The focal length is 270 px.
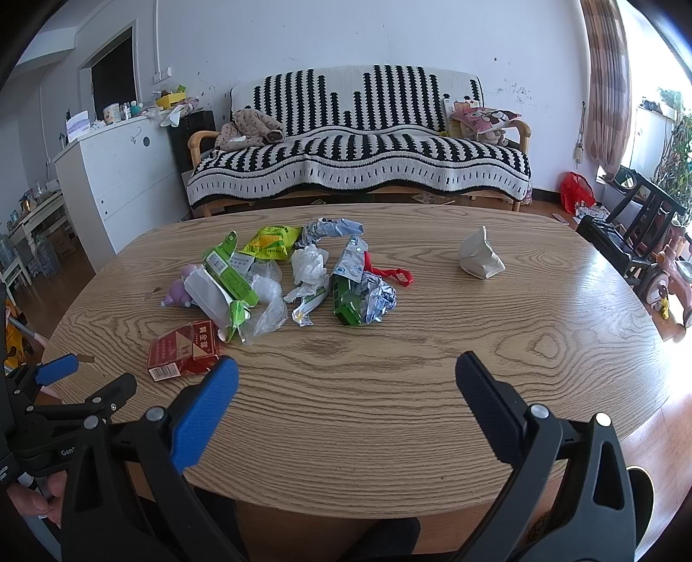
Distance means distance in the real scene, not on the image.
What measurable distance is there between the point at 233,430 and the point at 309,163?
1033 mm

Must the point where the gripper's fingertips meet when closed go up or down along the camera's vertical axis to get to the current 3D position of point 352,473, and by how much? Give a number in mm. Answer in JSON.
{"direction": "down", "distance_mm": 113}

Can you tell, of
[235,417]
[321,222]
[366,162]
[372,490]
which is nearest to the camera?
[372,490]

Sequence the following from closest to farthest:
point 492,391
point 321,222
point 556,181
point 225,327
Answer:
point 492,391 < point 225,327 < point 321,222 < point 556,181

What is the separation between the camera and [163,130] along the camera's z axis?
1229 mm

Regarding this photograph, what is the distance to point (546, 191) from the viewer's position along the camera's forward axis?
1696 mm

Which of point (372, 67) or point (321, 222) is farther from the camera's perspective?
point (372, 67)

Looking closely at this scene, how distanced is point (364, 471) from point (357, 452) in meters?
0.018

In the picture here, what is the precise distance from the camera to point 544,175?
1.617 meters

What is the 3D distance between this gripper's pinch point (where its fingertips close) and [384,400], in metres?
0.119

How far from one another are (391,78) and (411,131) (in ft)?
1.238

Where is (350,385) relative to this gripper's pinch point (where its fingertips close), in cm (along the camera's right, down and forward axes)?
(0.1, 5.9, 10.6)

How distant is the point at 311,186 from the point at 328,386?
0.991 m

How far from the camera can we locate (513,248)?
0.403m

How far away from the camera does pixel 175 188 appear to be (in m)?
1.474

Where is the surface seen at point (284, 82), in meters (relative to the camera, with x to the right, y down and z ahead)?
(-0.387, -1.246, 1.261)

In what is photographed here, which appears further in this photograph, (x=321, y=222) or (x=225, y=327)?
(x=321, y=222)

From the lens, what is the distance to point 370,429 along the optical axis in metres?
0.200

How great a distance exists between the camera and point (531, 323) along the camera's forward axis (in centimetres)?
27.1

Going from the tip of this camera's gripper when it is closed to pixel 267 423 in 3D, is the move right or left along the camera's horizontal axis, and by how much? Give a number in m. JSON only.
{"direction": "left", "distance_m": 0.073}

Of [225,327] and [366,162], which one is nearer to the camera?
[225,327]

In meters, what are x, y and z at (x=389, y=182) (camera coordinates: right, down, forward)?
(0.176, -0.426, 1.056)

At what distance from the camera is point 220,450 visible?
18.2 centimetres

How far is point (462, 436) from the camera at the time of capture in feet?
0.603

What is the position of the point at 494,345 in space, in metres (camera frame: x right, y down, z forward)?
(0.163, 0.068, 0.255)

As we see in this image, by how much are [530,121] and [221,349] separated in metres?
2.298

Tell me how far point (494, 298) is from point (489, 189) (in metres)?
0.965
